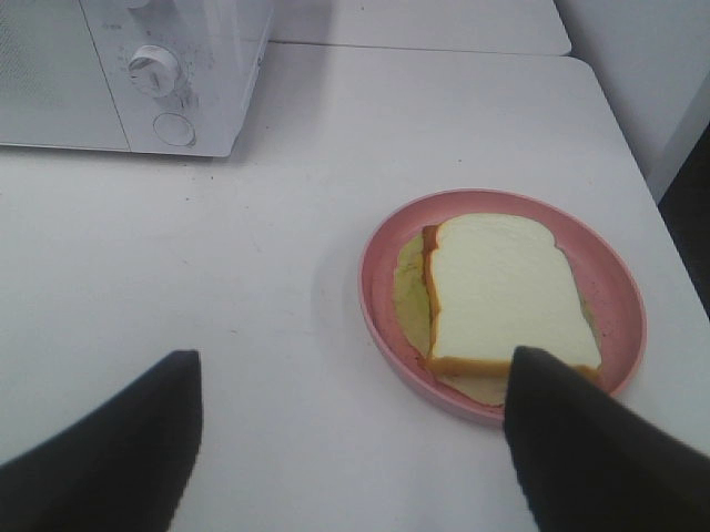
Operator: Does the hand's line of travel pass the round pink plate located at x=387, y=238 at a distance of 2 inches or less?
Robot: No.
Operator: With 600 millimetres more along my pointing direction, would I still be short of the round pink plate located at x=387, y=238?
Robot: No.
